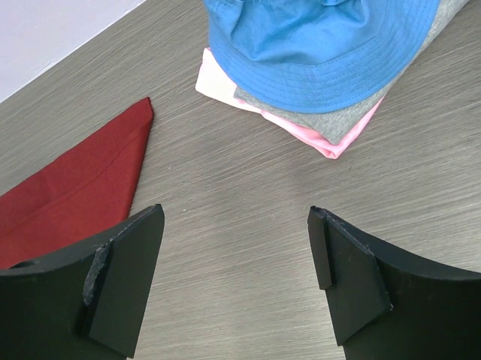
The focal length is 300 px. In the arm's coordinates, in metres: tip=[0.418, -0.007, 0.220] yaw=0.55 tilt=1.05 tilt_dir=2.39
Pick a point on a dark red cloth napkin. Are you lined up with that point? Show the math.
Dark red cloth napkin: pixel (80, 195)
Where the gripper would land if it went straight down: (313, 214)
Error right in the picture ≈ -0.373 m
Error up in the picture ≈ 0.027 m
Picture right, in the arm's axes = (cos(yaw), sin(yaw)) = (cos(0.55), sin(0.55)) = (0.853, 0.523)
Picture up, in the arm's axes = (-sin(yaw), cos(yaw)) = (-0.523, 0.853)
Move = error right · picture right + error up · picture up = -0.373 · (0.853, 0.523) + 0.027 · (-0.523, 0.853) = (-0.332, -0.172) m
New position = tip + move = (0.418, -0.007) + (-0.332, -0.172) = (0.086, -0.179) m
Length of the move = √((-0.332)² + (-0.172)²) = 0.374 m
Lined up (within 0.02 m)? 0.374 ≥ 0.02, so no
